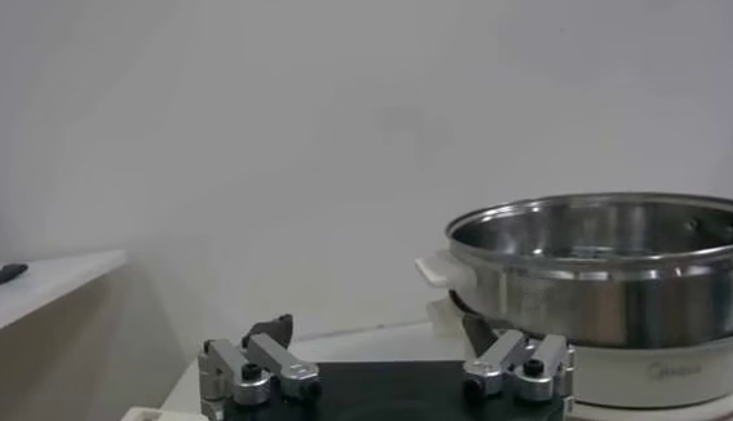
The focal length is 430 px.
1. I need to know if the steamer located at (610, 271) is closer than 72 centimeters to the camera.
Yes.
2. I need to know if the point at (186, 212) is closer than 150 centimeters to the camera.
Yes.
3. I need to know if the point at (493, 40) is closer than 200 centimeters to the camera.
Yes.
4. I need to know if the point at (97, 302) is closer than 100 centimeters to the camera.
Yes.
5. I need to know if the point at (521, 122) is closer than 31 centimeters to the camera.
No.
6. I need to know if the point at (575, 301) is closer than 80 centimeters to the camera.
Yes.
